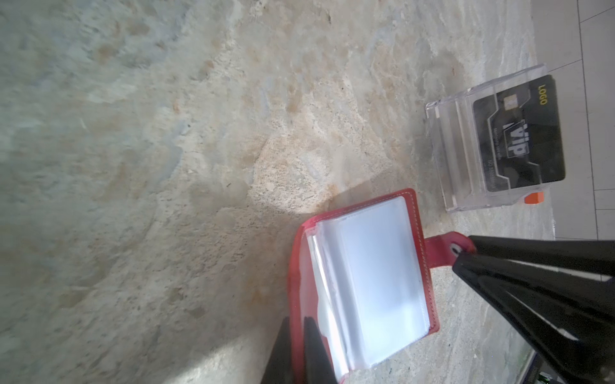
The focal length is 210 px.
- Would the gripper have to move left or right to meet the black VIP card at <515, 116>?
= right
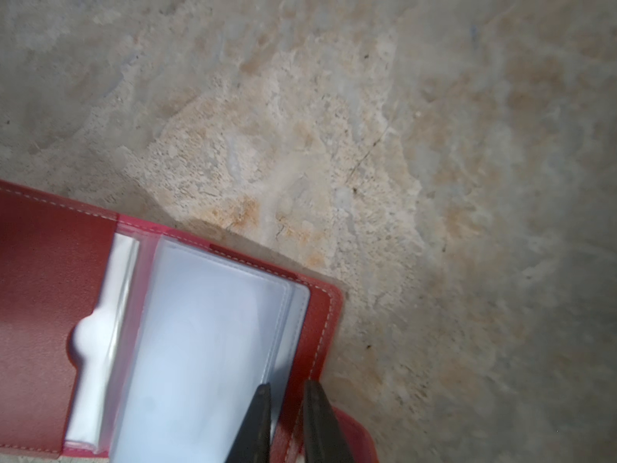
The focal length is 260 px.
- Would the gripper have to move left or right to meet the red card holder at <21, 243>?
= left
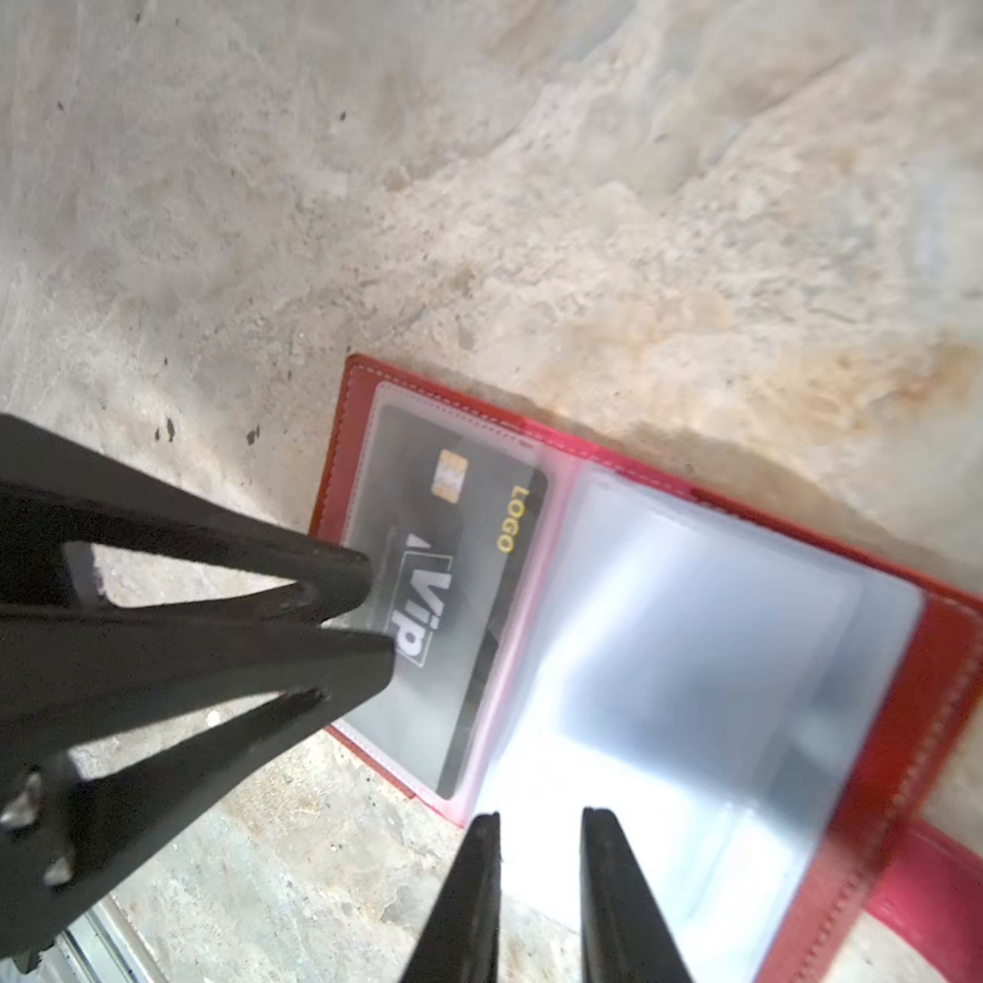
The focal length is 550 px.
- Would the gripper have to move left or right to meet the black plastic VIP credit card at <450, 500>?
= left
